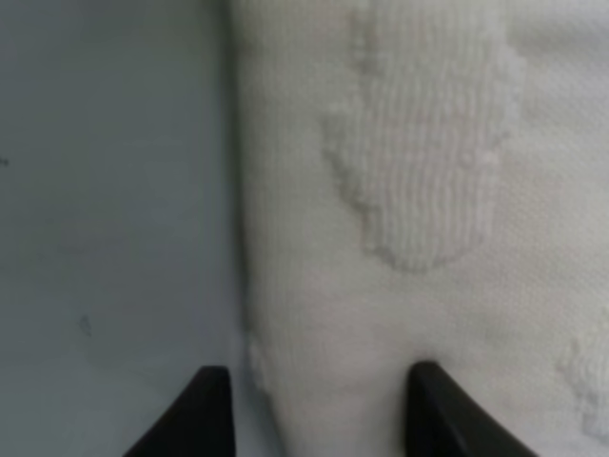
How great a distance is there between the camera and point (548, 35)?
0.089m

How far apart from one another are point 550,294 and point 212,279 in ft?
0.201

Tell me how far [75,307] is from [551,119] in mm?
88

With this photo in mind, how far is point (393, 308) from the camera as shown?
0.340 feet

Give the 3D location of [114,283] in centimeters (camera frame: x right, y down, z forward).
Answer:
(-3.4, 0.9, 10.3)

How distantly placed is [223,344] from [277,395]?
0.047 feet

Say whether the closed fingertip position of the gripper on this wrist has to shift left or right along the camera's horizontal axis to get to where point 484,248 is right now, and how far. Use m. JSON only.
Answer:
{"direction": "right", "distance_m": 0.027}

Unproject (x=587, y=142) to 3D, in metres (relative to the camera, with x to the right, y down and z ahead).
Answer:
(0.047, -0.015, 0.095)

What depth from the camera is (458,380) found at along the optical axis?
10.9cm

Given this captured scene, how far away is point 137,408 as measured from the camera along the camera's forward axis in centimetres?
11.3

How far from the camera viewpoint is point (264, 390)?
0.360ft

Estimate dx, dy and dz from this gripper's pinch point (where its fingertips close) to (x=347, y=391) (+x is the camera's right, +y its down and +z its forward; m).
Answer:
(0.004, -0.001, -0.011)

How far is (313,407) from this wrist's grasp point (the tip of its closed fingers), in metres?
0.011

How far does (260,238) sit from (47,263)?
0.037 meters

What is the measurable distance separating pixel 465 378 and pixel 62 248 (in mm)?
77

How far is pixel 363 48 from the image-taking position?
0.088 m

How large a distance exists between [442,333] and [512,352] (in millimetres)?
14

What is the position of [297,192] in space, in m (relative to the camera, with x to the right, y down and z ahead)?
(-0.001, -0.007, 0.095)

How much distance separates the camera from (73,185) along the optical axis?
9.6cm

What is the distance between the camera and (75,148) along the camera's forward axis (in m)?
0.094

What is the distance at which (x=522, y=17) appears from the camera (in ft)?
0.288
